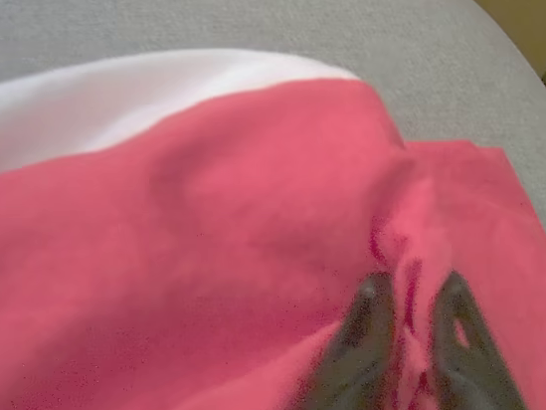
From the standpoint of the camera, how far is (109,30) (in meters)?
0.257

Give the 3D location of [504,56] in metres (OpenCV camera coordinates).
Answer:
(0.136, -0.091, 0.278)

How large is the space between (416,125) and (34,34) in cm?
17.4

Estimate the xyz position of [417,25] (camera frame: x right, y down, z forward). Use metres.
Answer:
(0.083, -0.106, 0.286)

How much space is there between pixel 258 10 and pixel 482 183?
6.42 inches

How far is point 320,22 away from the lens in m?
0.275

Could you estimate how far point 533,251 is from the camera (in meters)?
0.152

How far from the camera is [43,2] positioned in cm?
27.1

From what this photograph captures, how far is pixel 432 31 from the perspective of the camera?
28.4 centimetres

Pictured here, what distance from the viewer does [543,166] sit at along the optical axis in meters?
0.219

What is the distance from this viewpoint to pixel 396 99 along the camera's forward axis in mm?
238

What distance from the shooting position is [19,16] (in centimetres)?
26.3

